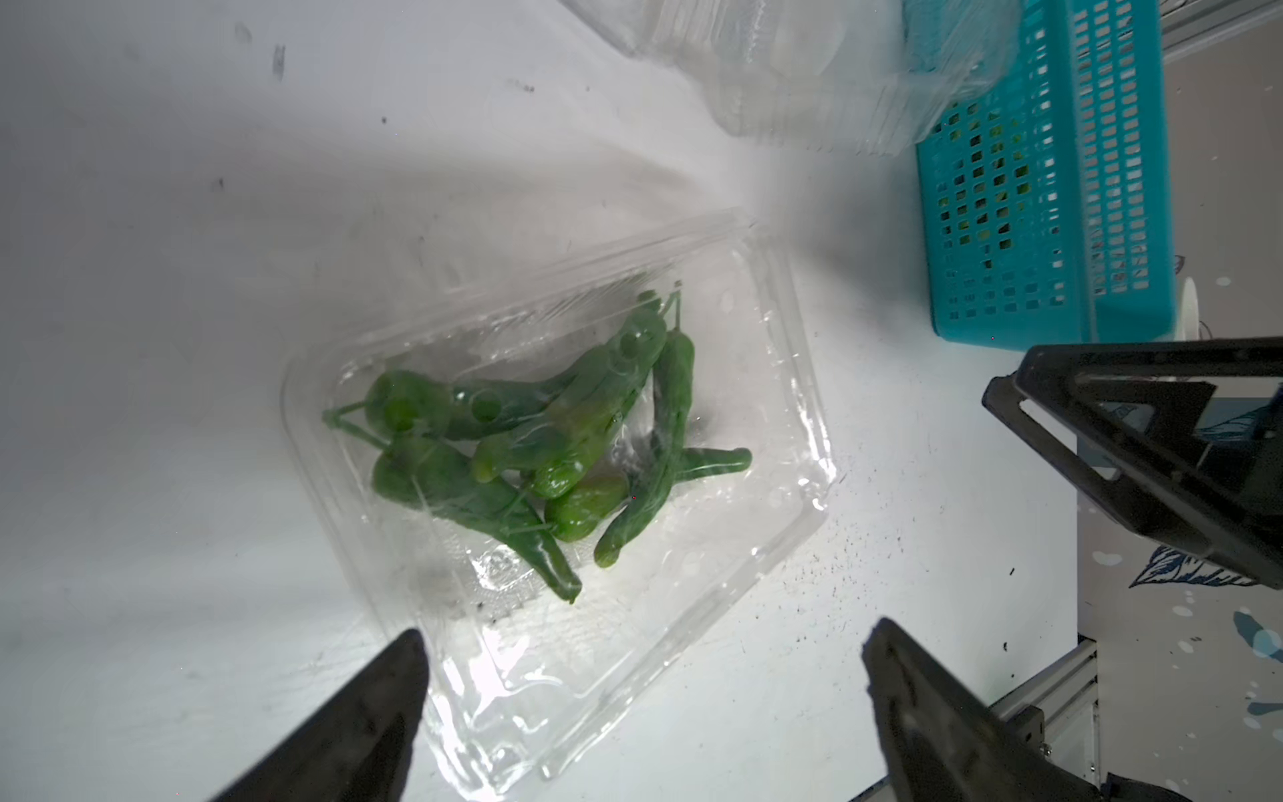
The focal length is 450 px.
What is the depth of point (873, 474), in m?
0.330
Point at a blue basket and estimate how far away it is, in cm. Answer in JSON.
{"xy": [1040, 160], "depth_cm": 27.8}
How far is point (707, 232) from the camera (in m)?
0.246
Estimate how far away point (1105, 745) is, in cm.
59.6
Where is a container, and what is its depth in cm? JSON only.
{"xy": [541, 666], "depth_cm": 19.4}
